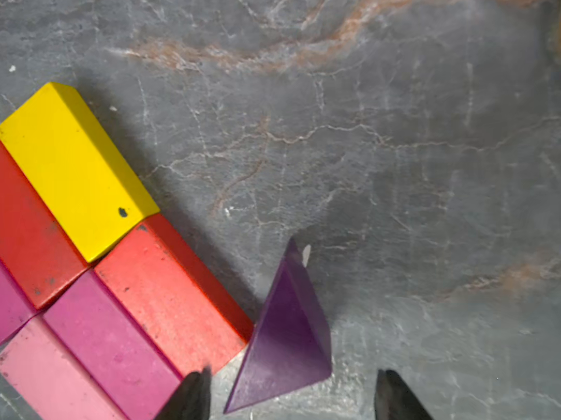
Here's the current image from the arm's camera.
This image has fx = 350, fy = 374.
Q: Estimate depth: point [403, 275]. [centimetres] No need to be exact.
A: Approximately 14 centimetres.
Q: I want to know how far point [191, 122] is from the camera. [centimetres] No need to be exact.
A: Approximately 14 centimetres.
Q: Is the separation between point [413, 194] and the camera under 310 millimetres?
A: Yep.
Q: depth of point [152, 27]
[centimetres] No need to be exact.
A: Approximately 14 centimetres.
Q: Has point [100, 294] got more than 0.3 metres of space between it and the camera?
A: Nope.
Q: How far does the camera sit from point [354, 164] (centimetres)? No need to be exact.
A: Approximately 14 centimetres.
